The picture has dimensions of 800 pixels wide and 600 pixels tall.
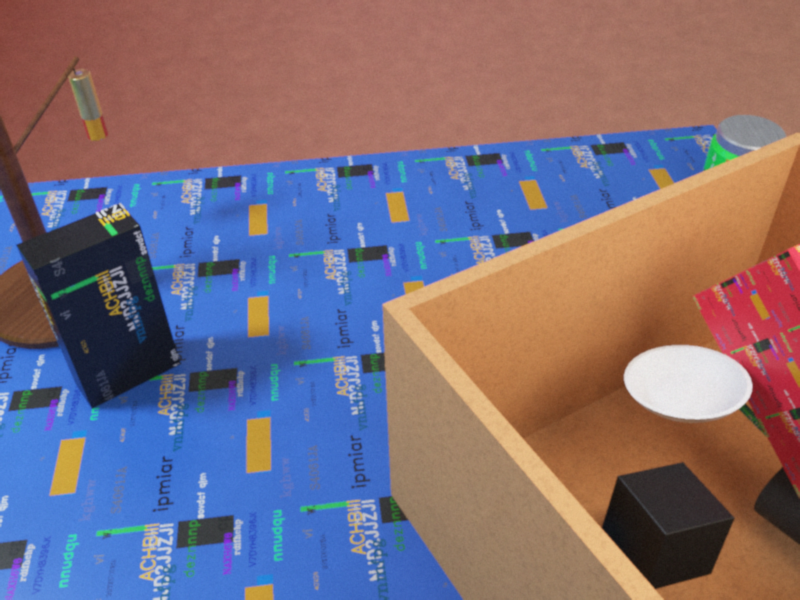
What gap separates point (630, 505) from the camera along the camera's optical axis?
1.752 ft

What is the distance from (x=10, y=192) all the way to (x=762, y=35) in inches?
104.66

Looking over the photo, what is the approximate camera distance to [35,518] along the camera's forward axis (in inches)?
27.12

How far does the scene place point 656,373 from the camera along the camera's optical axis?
2.071 feet

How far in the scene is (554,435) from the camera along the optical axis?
73.8 centimetres

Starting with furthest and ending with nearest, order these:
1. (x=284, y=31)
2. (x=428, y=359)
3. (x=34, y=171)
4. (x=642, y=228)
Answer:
(x=284, y=31)
(x=34, y=171)
(x=642, y=228)
(x=428, y=359)

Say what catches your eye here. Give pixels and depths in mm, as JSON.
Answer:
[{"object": "bowl", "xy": [688, 383], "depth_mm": 620}, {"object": "battery", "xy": [88, 104], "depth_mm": 829}]

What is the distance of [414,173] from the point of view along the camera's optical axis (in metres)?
1.05

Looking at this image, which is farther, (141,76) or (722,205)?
(141,76)

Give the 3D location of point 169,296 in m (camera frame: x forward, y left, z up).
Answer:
(0.886, 0.246, 0.004)

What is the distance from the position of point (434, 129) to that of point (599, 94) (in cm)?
53.6

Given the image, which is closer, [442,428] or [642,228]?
[442,428]

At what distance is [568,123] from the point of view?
238.6 centimetres

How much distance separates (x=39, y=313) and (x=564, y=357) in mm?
532

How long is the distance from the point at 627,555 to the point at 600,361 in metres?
0.22

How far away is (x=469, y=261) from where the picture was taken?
0.92m

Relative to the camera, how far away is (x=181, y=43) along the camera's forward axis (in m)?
2.81

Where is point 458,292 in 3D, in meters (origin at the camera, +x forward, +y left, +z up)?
(0.564, -0.040, 0.005)
